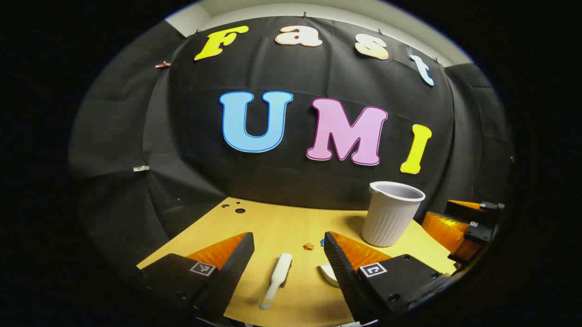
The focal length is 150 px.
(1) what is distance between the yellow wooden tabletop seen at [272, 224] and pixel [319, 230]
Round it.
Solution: 0.21 metres.
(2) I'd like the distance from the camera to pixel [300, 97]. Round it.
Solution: 0.62 metres.
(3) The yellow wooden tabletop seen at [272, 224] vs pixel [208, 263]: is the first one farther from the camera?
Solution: Yep.
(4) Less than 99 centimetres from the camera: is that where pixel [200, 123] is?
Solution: Yep.
